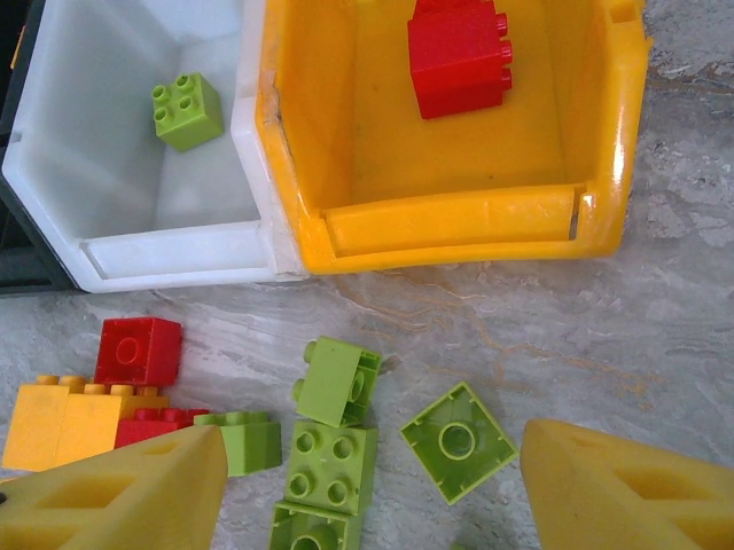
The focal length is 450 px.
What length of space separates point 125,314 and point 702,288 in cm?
27.8

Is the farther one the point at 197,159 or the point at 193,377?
the point at 197,159

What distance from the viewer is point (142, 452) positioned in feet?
0.25

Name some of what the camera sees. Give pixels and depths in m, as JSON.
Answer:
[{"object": "orange-yellow bin", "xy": [447, 224], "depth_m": 0.166}]

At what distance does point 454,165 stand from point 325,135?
6.3cm

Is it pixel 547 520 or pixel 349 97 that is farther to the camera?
pixel 349 97

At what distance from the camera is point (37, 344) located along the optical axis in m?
0.26

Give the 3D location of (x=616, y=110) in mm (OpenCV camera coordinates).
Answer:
(73, -49, 131)

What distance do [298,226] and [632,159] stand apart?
0.12 metres

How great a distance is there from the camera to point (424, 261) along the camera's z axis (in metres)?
0.18

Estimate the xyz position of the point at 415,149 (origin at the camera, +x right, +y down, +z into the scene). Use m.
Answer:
(0.023, -0.062, 0.220)

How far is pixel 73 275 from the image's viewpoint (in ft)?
0.71

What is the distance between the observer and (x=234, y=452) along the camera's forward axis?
17.6 centimetres

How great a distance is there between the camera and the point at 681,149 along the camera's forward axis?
18.8 centimetres

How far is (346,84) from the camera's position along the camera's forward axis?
22.6 cm

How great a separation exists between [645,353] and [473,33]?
0.15 m

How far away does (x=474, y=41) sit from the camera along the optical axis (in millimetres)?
190

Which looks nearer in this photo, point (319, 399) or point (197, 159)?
point (319, 399)
